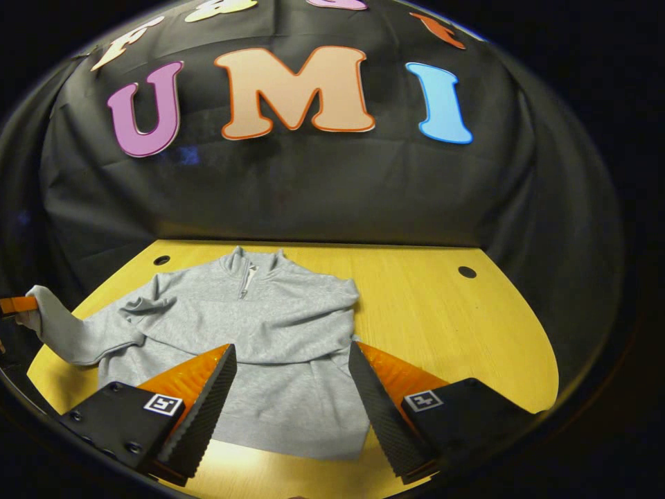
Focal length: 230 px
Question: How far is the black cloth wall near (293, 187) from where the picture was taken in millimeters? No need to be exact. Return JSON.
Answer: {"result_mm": 540}

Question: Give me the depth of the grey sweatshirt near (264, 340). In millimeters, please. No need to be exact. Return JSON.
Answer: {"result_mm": 295}

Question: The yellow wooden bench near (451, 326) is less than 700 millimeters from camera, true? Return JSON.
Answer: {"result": true}

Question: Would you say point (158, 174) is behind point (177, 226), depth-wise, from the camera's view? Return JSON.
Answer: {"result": false}

